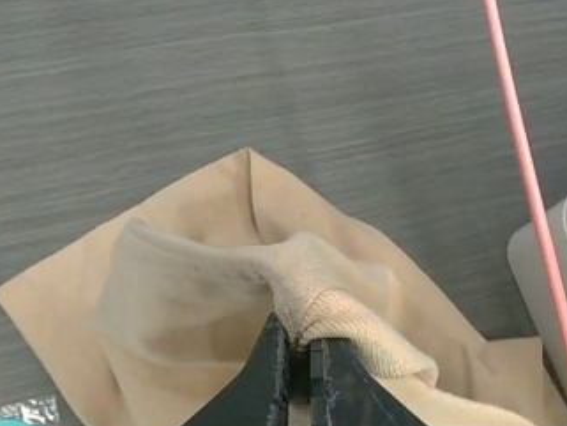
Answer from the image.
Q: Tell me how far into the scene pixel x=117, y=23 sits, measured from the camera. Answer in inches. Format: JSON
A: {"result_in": 19.6}
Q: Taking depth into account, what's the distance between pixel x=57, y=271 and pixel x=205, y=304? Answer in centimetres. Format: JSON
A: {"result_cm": 27.9}
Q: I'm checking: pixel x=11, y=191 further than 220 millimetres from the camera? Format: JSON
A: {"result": true}
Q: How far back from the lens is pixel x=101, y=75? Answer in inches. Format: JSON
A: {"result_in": 19.0}
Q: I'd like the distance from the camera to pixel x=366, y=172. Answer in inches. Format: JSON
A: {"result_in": 19.2}
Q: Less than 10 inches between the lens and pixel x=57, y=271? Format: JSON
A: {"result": false}
